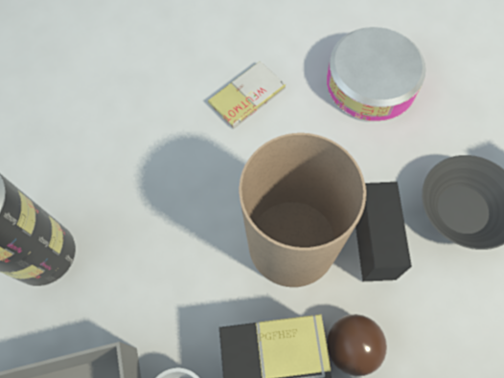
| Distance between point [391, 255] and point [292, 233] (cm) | 8.7 |
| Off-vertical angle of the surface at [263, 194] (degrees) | 1 |
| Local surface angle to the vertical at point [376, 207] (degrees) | 90 |
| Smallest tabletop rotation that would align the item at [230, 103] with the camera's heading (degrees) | 52 |
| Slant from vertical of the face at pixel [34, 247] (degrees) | 0 |
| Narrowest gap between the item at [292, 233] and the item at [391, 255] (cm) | 1.6 |
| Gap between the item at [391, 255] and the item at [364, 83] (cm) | 7.7 |
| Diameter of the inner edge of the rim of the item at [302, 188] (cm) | 7.4 |
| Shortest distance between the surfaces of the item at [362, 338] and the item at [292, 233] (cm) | 3.4 |
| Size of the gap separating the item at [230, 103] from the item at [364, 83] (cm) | 3.9 |
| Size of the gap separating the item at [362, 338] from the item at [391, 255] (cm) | 2.9 |
